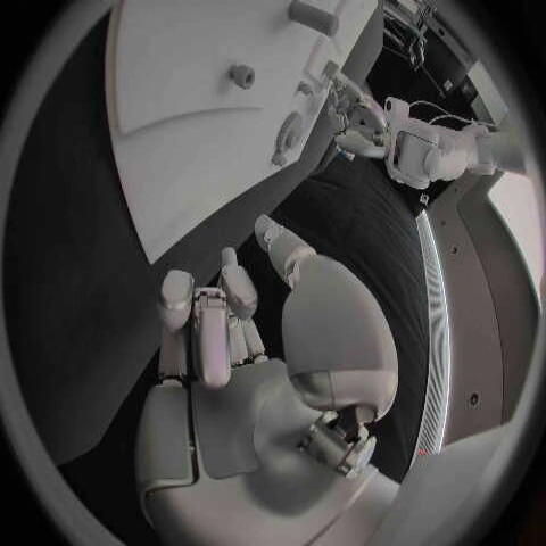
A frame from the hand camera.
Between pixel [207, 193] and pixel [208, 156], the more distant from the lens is pixel [207, 193].
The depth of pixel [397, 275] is 1.541 metres.
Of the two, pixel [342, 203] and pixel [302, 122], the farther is pixel [342, 203].
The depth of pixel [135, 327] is 0.141 metres.
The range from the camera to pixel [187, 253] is 0.175 metres.
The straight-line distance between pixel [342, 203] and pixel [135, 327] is 1.524 metres.
